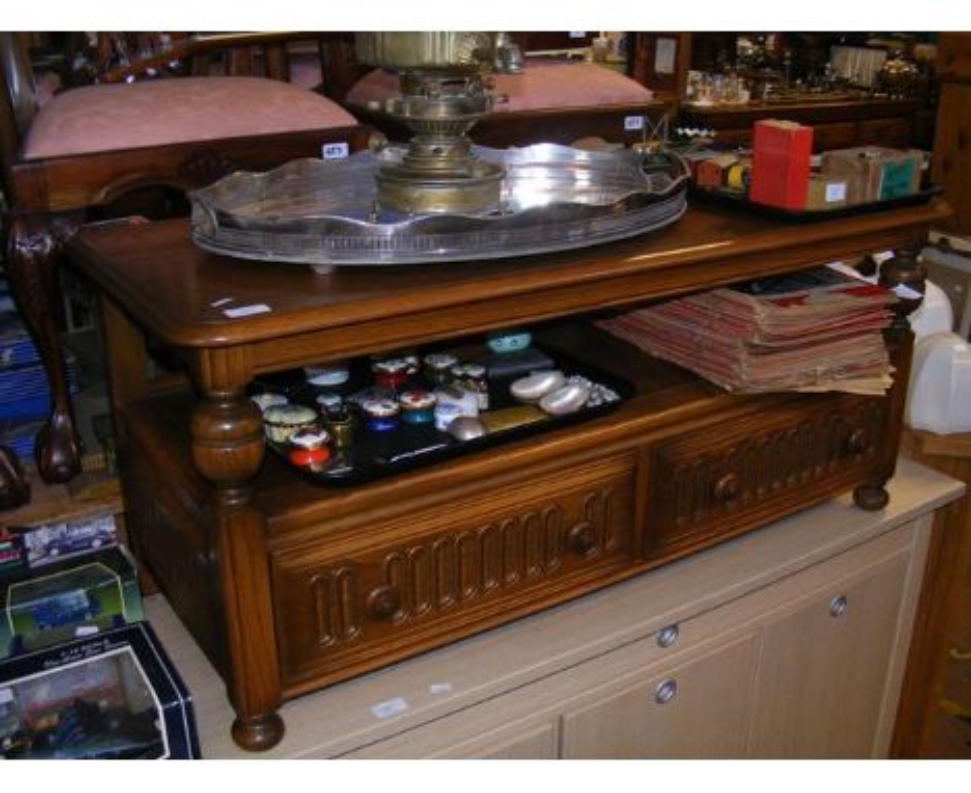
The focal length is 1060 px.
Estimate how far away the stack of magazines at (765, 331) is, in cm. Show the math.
Opposite edges: (597, 324), (888, 327)
Real span ≈ 30.2 cm
Span in pixels = √((888 - 597)² + (327 - 324)²) = 291 px
Distance from the camera = focal length · real span / span in pixels = 1060 · 30.2 / 291 = 110.0 cm
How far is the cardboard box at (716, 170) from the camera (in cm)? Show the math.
Opposite edges: (695, 163), (737, 163)
Real span ≈ 4.5 cm
Span in pixels = 737 - 695 = 42 px
Distance from the camera = focal length · real span / span in pixels = 1060 · 4.5 / 42 = 113.6 cm
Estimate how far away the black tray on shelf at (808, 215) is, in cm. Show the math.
Opposite edges: (691, 198), (938, 198)
Real span ≈ 25.4 cm
Span in pixels = 938 - 691 = 247 px
Distance from the camera = focal length · real span / span in pixels = 1060 · 25.4 / 247 = 109.0 cm
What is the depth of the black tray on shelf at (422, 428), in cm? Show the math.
Opposite edges: (265, 438), (623, 379)
Real span ≈ 31.7 cm
Span in pixels = √((623 - 265)² + (438 - 379)²) = 363 px
Distance from the camera = focal length · real span / span in pixels = 1060 · 31.7 / 363 = 92.6 cm
